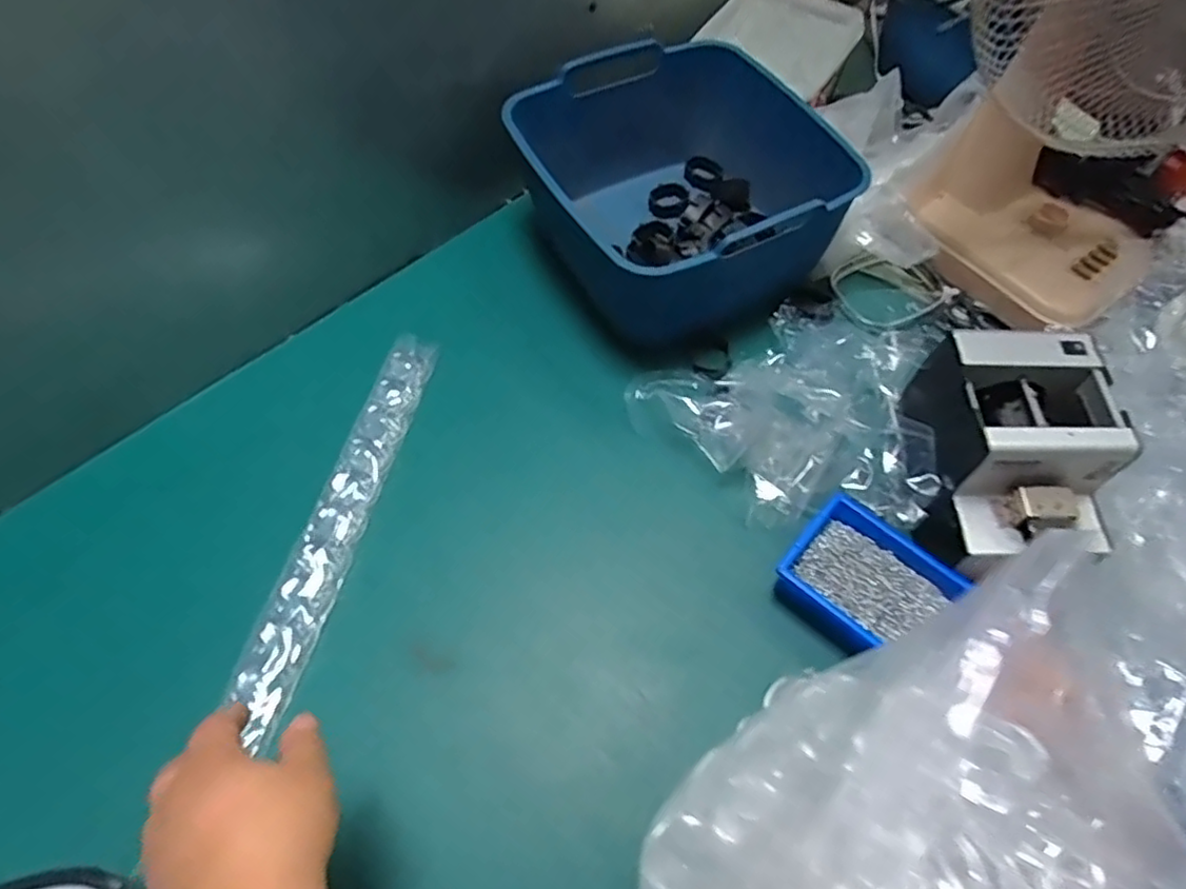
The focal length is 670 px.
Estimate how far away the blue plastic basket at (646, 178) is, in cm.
70.4
